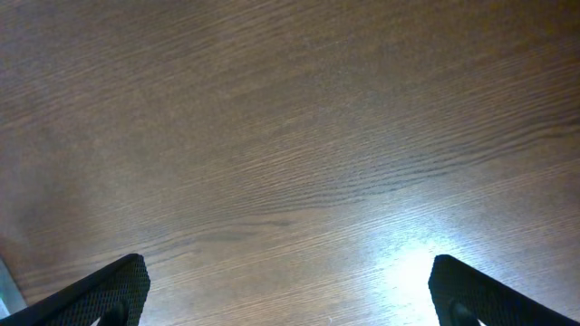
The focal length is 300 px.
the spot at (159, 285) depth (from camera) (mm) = 310
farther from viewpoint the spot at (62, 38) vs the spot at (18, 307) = spot at (18, 307)
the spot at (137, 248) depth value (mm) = 303
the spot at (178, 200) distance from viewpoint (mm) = 292
